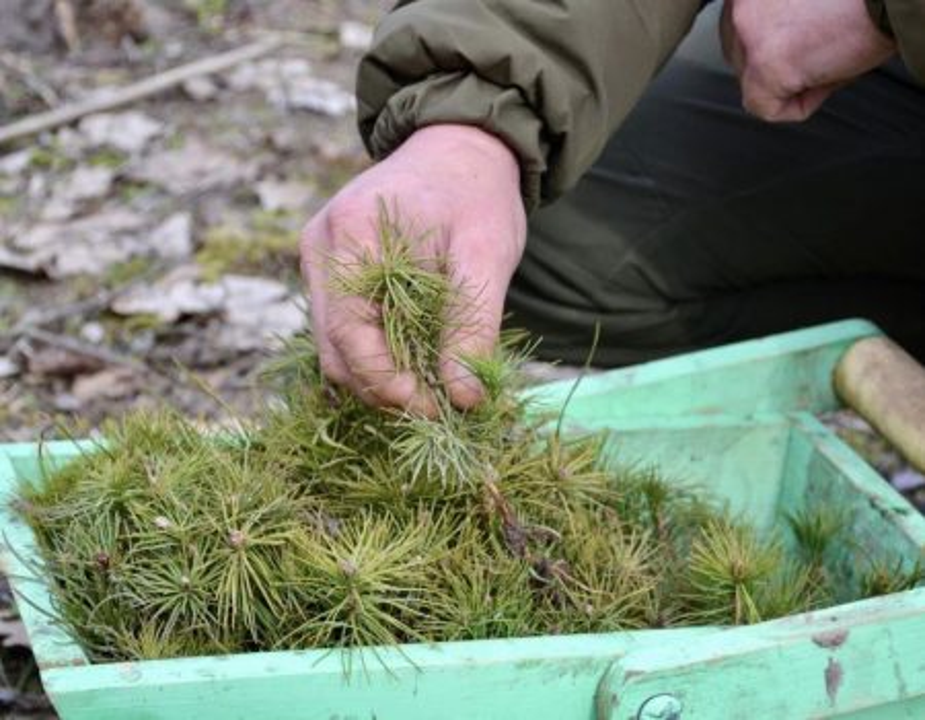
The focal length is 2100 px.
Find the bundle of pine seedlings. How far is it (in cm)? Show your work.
Location: (395, 515)
Opposite edges: (19, 509), (895, 583)
Span in pixels = √((895 - 19)² + (583 - 509)²) = 879 px
Physical span ≈ 40.2 cm
Depth = focal length · physical span / span in pixels = 2100 · 40.2 / 879 = 96.0 cm
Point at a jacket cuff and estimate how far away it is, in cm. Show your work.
Location: (461, 112)
Opposite edges: (360, 101), (545, 145)
Span in pixels = √((545 - 360)² + (145 - 101)²) = 190 px
Physical span ≈ 9.5 cm
Depth = focal length · physical span / span in pixels = 2100 · 9.5 / 190 = 105.0 cm
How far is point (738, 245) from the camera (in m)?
1.37
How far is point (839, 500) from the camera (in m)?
1.15
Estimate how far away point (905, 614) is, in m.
0.96
